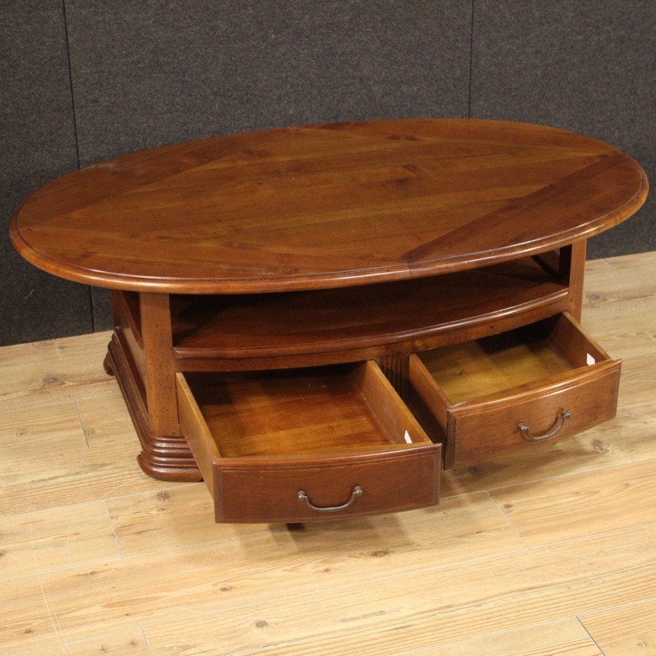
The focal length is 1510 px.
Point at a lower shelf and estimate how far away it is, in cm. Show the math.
Pixel: (358, 319)
Edge pixels: (174, 343), (565, 293)
Apparent size = sqrt((565 - 174)^2 + (343 - 293)^2) = 394 px
Real size: about 77.0 cm
Distance = focal length * real size / apparent size = 1510 * 77.0 / 394 = 295.1 cm
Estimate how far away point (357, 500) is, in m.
2.691
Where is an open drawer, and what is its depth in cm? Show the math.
Pixel: (307, 444)
Edge pixels: (181, 426), (439, 462)
Apparent size = sqrt((439 - 181)^2 + (462 - 426)^2) = 260 px
Real size: about 48.1 cm
Distance = focal length * real size / apparent size = 1510 * 48.1 / 260 = 279.4 cm
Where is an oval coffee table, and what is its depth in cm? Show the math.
Pixel: (341, 303)
Edge pixels: (24, 257), (580, 294)
Apparent size = sqrt((580 - 24)^2 + (294 - 257)^2) = 557 px
Real size: about 107.8 cm
Distance = focal length * real size / apparent size = 1510 * 107.8 / 557 = 292.2 cm
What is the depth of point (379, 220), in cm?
289.4
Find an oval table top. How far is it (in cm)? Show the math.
Pixel: (327, 206)
Edge pixels: (10, 234), (644, 179)
Apparent size = sqrt((644 - 10)^2 + (234 - 179)^2) = 636 px
Real size: about 124.6 cm
Distance = focal length * real size / apparent size = 1510 * 124.6 / 636 = 295.8 cm
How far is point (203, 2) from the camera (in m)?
3.370
